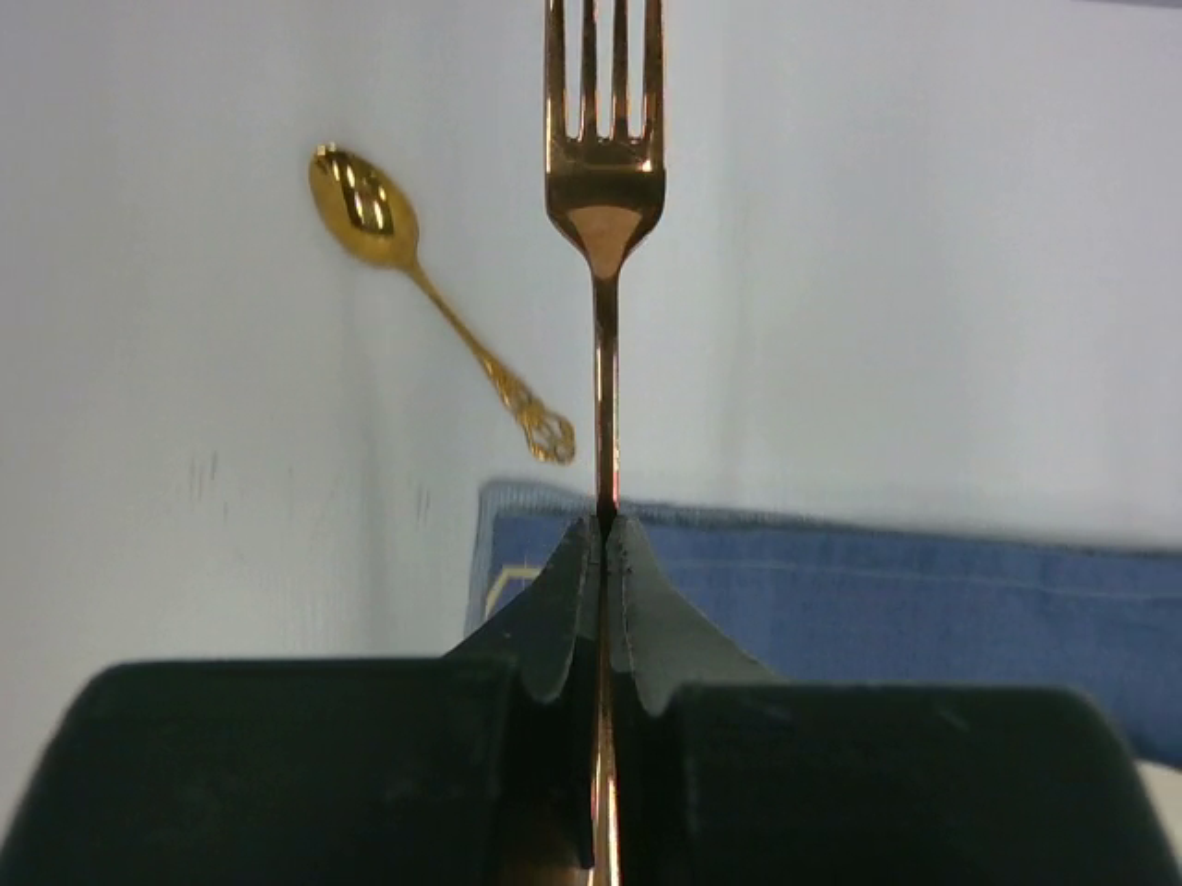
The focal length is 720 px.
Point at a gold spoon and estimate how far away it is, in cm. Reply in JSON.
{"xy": [366, 213], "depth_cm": 30.2}
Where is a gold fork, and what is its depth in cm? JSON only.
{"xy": [604, 183], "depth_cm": 13.4}
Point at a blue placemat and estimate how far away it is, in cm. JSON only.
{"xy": [832, 600], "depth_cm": 33.1}
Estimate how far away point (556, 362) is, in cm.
32.1
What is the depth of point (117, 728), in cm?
3.2
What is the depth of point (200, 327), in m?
0.30
